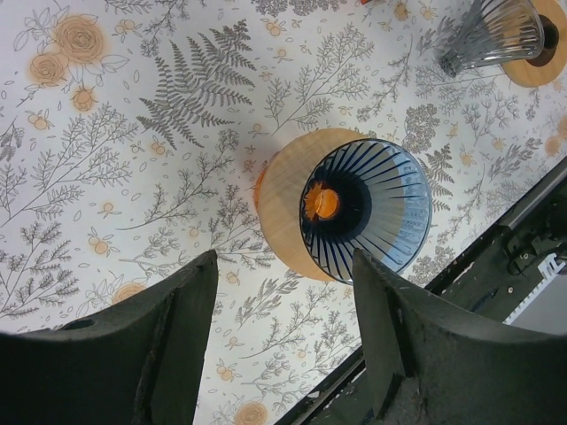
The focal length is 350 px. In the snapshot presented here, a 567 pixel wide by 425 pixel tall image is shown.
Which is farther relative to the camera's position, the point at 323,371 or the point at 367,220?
the point at 323,371

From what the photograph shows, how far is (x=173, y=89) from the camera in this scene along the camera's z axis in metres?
0.359

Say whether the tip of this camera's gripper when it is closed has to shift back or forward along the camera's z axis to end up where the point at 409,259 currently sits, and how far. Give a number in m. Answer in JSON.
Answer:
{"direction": "forward", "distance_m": 0.088}

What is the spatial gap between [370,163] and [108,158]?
26.1cm

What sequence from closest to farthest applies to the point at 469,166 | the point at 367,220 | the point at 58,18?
the point at 367,220
the point at 58,18
the point at 469,166

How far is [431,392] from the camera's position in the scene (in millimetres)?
69

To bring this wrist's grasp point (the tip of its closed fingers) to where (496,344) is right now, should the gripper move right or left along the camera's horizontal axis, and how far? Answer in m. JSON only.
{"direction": "right", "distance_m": 0.030}

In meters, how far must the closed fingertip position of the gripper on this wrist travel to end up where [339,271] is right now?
0.090

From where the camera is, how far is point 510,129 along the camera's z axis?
19.31 inches

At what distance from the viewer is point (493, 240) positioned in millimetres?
500

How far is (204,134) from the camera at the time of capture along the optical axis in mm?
372

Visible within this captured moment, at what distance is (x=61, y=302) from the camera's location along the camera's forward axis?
34.8 centimetres

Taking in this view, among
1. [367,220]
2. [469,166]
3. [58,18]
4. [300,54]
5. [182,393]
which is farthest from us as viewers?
[469,166]

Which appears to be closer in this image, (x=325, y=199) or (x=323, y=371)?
(x=325, y=199)

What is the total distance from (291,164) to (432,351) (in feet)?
0.659

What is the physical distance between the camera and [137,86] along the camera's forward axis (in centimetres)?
34.9

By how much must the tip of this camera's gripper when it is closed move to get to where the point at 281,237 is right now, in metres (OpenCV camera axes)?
(-0.004, -0.002, 0.110)

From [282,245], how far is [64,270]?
0.786 ft

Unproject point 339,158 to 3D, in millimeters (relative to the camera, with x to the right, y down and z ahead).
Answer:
(35, -37, 238)

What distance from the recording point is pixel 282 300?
416mm

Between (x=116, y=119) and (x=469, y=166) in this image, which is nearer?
(x=116, y=119)

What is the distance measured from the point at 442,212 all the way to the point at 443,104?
0.145m

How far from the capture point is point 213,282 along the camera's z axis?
0.142 metres

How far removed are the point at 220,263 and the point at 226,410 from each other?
17.9 centimetres

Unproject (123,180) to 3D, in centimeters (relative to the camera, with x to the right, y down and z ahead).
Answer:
(-16.9, -3.4, 35.4)

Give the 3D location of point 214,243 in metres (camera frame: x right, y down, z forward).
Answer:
(-0.082, 0.034, 0.387)

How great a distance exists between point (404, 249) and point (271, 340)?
0.239 meters
